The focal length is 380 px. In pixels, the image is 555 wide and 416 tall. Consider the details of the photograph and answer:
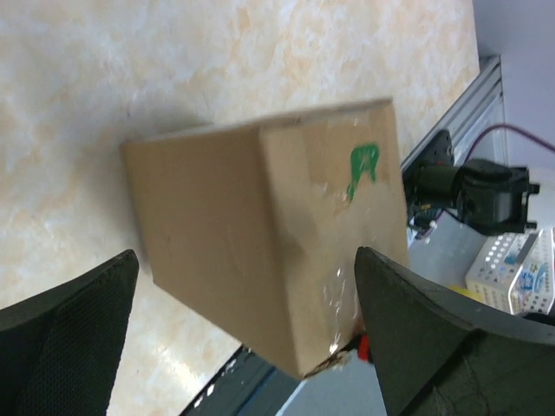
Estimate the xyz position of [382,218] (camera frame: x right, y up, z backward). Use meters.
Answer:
(0.055, -0.006, -0.203)

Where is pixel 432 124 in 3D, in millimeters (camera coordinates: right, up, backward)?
(236, 129, -594)

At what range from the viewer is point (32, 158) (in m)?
0.241

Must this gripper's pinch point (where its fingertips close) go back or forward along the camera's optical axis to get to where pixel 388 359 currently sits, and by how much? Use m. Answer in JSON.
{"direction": "back", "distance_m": 0.032}

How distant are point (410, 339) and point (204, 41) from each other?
290 mm

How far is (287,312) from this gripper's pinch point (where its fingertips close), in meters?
0.036

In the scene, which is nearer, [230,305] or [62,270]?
[230,305]

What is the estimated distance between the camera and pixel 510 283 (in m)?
0.723

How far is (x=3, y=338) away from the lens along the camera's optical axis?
6.1cm

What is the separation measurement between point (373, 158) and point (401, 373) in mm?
111

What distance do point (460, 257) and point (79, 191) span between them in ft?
2.304

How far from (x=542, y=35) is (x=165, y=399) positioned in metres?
0.764

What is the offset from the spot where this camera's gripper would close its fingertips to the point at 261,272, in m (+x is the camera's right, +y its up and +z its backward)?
(0.004, -0.010, -0.025)

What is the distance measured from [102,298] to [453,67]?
648 millimetres

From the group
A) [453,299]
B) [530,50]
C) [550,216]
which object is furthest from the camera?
[530,50]

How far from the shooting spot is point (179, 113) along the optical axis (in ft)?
1.010

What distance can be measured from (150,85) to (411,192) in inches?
16.03

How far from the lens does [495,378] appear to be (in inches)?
2.74

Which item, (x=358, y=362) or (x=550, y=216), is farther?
(x=358, y=362)

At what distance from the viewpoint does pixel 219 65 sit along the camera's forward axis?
0.325 meters

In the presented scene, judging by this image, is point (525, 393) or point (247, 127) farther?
point (247, 127)

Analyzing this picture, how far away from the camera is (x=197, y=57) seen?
310mm

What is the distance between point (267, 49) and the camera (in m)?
0.357

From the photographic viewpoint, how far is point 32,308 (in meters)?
0.082

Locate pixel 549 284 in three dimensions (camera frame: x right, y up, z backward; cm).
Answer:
(62.4, -17.7, -90.7)

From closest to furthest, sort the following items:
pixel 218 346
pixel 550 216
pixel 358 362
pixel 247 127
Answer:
pixel 247 127 < pixel 218 346 < pixel 550 216 < pixel 358 362

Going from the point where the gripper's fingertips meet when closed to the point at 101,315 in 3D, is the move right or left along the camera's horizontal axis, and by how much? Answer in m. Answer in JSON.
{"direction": "left", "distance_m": 0.040}
